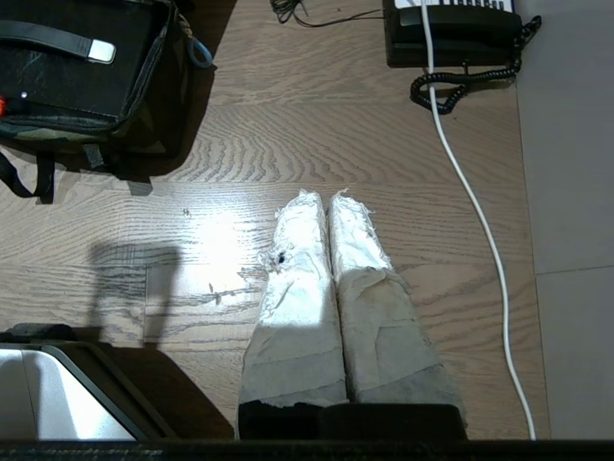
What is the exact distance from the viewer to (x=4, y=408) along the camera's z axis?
0.319 metres

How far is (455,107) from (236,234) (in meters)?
0.423

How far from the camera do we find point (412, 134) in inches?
27.34

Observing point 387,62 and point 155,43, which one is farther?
point 387,62

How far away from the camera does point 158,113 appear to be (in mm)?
571

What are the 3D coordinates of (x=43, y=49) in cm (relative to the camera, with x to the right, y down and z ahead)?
(-34.9, -23.9, 53.1)

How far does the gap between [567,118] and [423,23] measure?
0.252m

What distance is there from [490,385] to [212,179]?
0.536m

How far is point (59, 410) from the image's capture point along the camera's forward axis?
0.325 meters

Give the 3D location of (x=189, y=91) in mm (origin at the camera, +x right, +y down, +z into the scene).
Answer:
(-190, -225, 662)

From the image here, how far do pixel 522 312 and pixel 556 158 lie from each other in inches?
9.43

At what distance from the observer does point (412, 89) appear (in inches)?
27.48

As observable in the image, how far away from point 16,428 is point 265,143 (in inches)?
19.59

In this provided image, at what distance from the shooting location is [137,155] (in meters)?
0.644

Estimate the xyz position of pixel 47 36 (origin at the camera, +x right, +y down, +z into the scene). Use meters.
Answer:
(-0.330, -0.246, 0.510)

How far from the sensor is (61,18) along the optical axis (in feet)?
1.772

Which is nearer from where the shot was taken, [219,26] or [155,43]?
[155,43]

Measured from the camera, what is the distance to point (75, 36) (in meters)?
0.521

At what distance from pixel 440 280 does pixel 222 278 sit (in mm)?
340

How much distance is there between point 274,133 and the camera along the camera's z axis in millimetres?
684
